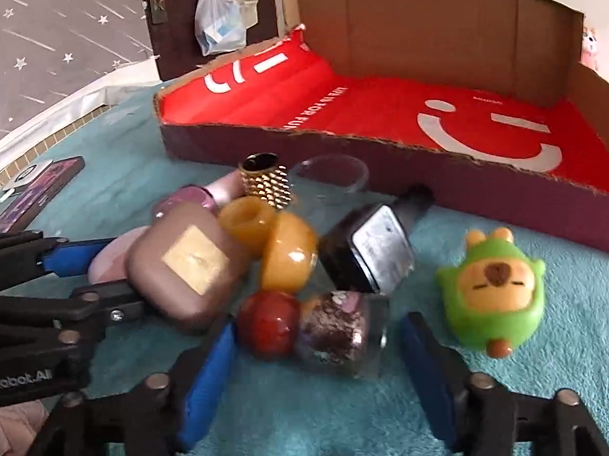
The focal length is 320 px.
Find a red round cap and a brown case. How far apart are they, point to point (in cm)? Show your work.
Red round cap: pixel (270, 324), depth ≈ 10.4 cm
Brown case: pixel (187, 268), depth ≈ 12.0 cm
Difference across the image ≈ 4.0 cm
Depth difference = 12.0 - 10.4 = 1.6 cm
Straight-line distance = sqrt(difference across the image^2 + depth difference^2) = sqrt(4.0^2 + 1.6^2) = 4.3 cm
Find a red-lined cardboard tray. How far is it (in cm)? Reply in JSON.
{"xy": [524, 200], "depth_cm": 13.9}
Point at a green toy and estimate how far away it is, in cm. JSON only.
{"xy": [490, 293], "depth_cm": 9.6}
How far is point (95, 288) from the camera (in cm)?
10.3
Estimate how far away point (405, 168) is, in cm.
16.0
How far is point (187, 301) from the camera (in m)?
0.115
